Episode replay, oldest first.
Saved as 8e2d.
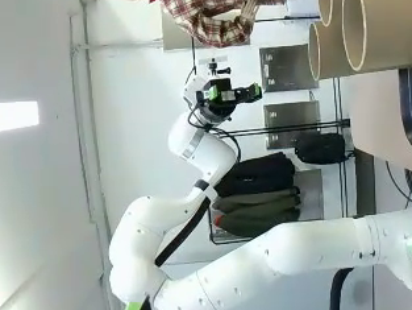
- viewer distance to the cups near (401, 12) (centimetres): 40
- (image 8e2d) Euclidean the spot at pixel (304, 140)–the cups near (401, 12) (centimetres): 384
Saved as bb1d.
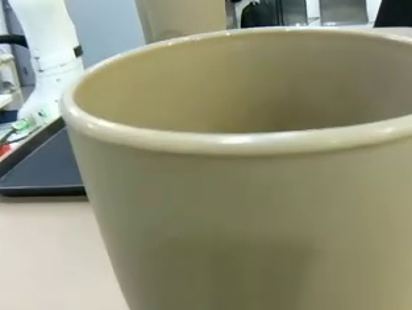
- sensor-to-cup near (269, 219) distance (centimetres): 6
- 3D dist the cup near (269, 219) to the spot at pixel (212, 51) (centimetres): 7
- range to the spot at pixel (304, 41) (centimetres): 12
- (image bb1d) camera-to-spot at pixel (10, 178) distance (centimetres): 51
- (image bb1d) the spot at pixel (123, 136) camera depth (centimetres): 7
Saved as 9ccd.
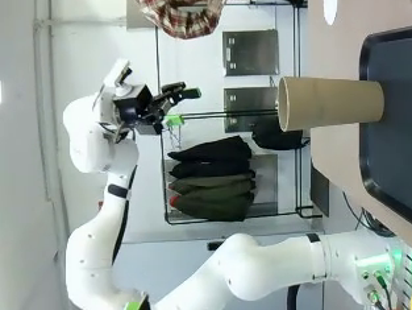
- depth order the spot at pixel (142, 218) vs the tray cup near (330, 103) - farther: spot at pixel (142, 218)
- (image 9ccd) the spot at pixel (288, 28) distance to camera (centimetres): 424
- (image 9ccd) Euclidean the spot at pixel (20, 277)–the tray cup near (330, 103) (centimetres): 338
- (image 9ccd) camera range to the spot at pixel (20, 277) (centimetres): 346
